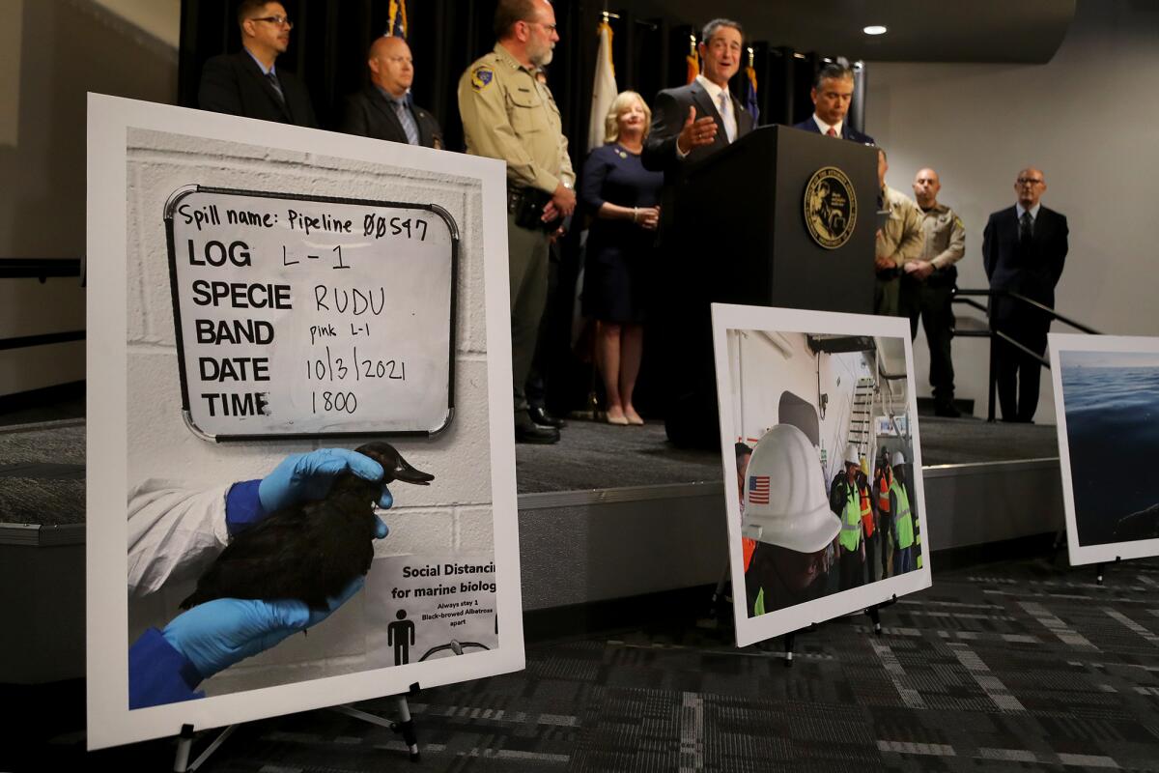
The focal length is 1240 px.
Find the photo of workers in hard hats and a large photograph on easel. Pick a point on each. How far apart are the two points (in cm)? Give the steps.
Photo of workers in hard hats: at (817, 465), depth ~ 227.9 cm
Large photograph on easel: at (291, 420), depth ~ 173.3 cm
Gap across the image ~ 84.6 cm
Depth gap = 227.9 - 173.3 = 54.6 cm
Total distance = sqrt(gap across the image**2 + depth gap**2) = sqrt(84.6**2 + 54.6**2) = 100.7 cm
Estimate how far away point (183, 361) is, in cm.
167.3
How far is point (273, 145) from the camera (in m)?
1.731
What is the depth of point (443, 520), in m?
1.817
